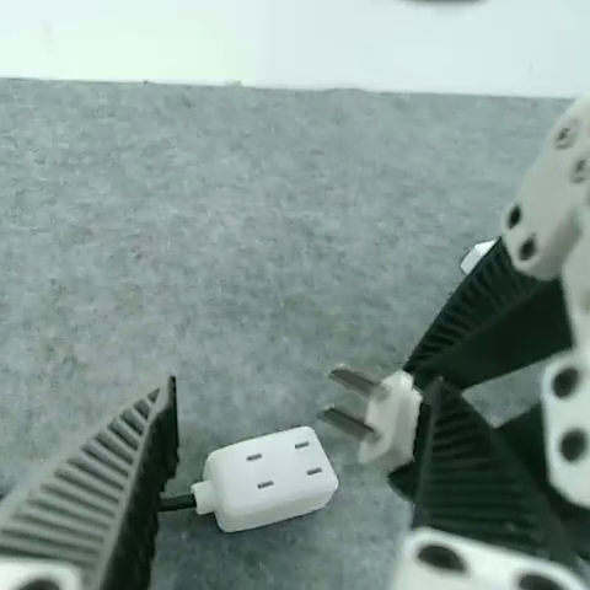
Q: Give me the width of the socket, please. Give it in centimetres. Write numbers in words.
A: Three centimetres
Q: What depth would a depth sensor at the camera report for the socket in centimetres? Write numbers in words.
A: Twenty-two centimetres
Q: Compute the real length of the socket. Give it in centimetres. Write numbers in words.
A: Six centimetres
